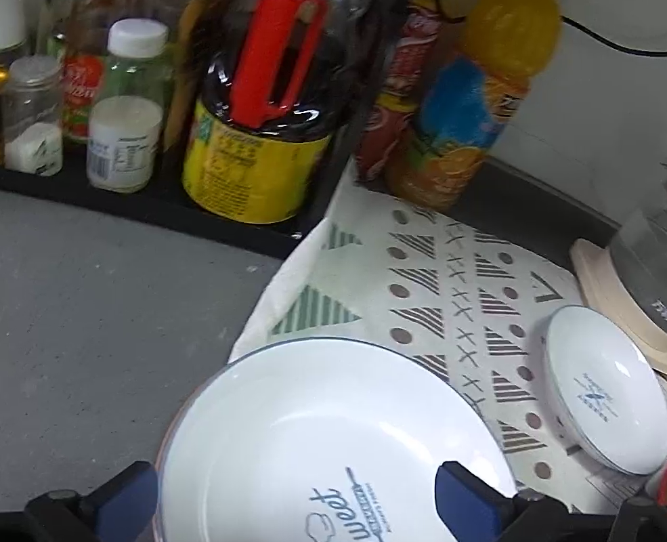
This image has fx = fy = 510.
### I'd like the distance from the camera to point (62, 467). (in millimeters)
225

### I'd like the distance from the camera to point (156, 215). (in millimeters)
356

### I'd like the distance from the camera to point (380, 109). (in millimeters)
439

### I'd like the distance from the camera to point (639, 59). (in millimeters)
438

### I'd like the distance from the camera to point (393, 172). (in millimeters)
490

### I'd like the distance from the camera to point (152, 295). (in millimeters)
322

